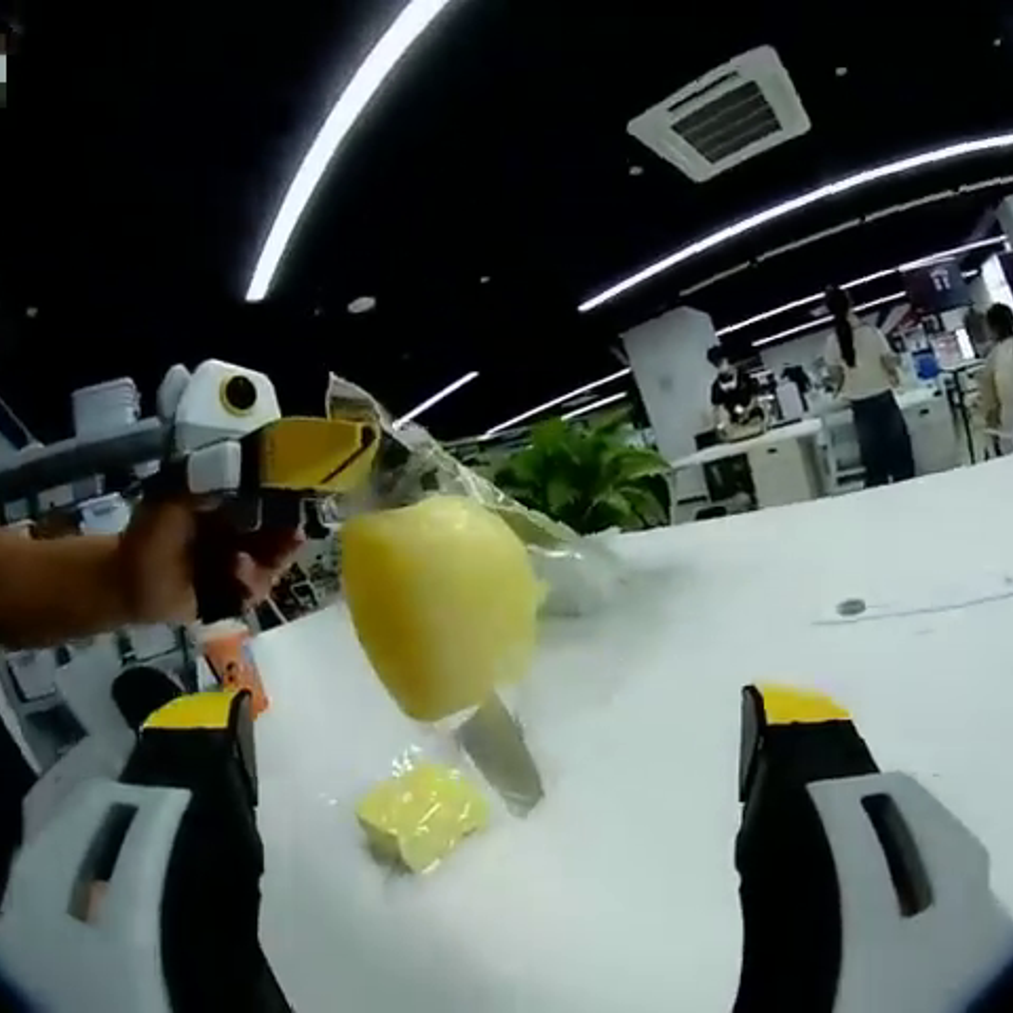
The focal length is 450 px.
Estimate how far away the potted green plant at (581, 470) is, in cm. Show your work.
Real size: about 17.3 cm
Edge pixels: (577, 424), (587, 532)
Size in pixels = sqrt((587 - 577)^2 + (532 - 424)^2) = 108 px
Distance from the camera = focal length * real size / size in pixels = 450 * 17.3 / 108 = 72.1 cm
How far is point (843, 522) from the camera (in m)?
0.633
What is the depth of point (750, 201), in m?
2.647
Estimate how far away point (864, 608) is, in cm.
35.9
